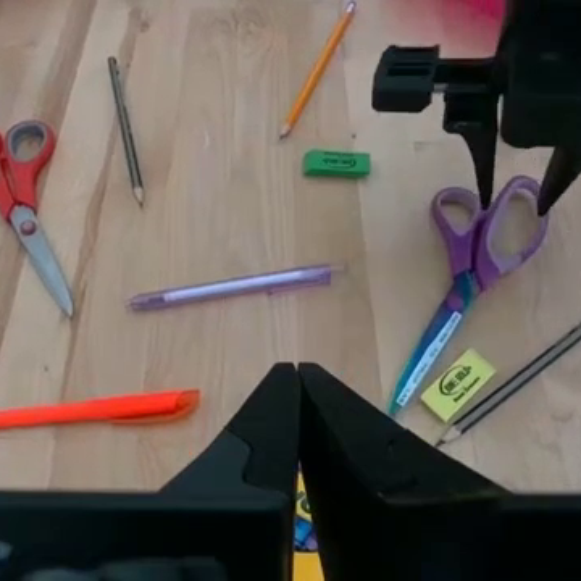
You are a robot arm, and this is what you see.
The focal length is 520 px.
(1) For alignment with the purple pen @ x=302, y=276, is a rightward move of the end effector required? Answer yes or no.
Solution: yes
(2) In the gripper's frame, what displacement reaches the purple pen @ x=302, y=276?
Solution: right by 1.1 inches, then down by 2.1 inches, then forward by 8.8 inches
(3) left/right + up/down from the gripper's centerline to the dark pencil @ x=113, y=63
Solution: left by 4.9 inches, then up by 3.3 inches
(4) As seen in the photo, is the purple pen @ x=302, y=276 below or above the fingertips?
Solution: above
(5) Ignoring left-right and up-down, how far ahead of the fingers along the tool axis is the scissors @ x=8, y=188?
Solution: 11.3 inches
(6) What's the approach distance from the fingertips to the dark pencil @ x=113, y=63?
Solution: 15.8 inches
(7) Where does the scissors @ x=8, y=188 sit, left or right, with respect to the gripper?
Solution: left
